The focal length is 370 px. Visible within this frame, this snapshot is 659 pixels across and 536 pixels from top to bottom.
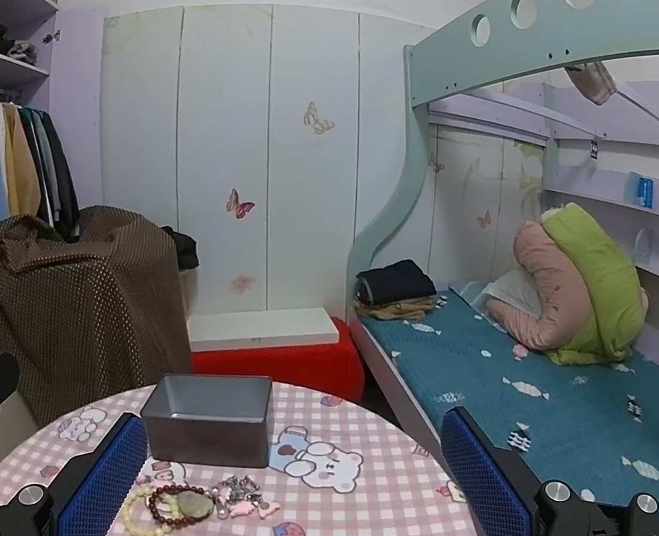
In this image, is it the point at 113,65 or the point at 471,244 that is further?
the point at 471,244

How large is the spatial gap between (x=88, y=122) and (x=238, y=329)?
1.166 m

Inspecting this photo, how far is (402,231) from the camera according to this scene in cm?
178.1

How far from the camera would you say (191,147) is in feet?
4.914

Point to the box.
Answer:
(210, 418)

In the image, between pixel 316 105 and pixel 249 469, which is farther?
pixel 316 105

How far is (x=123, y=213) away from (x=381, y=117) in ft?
3.952

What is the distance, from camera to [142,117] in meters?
1.410

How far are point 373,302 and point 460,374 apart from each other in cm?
51.4

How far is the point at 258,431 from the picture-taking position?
1.173 feet

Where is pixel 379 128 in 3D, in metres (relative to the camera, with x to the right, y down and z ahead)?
(0.244, -0.657, 1.648)

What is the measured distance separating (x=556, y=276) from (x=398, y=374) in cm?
74.4

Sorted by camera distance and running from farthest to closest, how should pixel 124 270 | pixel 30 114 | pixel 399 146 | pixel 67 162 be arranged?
pixel 399 146, pixel 67 162, pixel 30 114, pixel 124 270

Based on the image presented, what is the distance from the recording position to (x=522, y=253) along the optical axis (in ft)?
4.827

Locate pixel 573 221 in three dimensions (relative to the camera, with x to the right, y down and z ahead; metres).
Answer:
(1.034, -0.227, 1.310)

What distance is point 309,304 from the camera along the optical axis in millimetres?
1789

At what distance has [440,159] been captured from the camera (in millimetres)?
1734

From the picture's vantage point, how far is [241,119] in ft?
4.980
